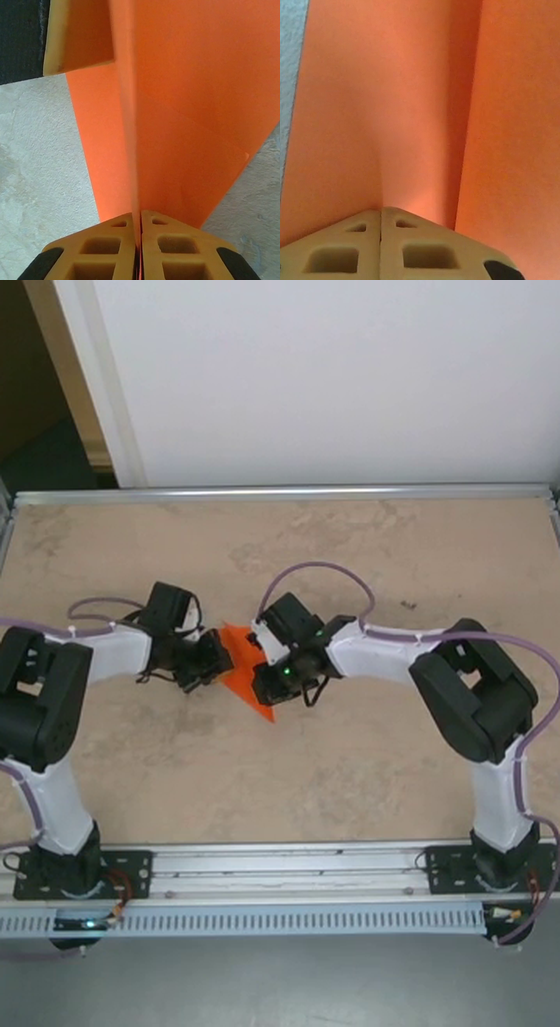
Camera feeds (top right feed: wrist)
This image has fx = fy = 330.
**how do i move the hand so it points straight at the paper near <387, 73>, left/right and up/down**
0.1 in to the right, 1.7 in up

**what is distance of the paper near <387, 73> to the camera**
Approx. 3.2 in

